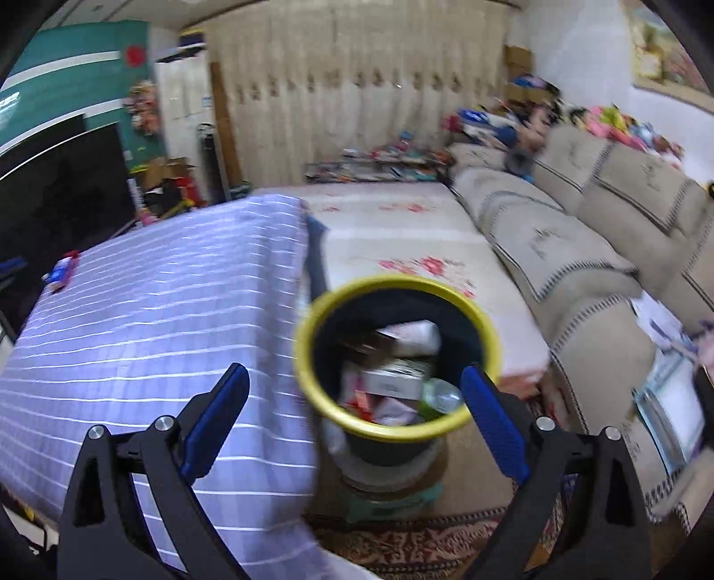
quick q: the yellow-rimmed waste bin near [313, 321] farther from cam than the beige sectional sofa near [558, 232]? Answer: no
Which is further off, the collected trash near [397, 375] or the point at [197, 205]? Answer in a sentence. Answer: Out of the collected trash near [397, 375] and the point at [197, 205], the one further from the camera is the point at [197, 205].
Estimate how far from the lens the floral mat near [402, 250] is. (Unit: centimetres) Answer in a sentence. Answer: The estimated depth of the floral mat near [402, 250] from the camera is 135.4 centimetres.
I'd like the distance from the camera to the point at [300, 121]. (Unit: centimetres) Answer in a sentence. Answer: The point at [300, 121] appears at a camera distance of 232.7 centimetres.
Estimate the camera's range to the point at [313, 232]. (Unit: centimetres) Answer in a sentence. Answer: From the viewpoint of this photo, the point at [313, 232] is 57.3 centimetres away.
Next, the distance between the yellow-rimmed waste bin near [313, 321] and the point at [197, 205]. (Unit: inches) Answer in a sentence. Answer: Going straight from the yellow-rimmed waste bin near [313, 321] to the point at [197, 205] covers 93.9 inches.
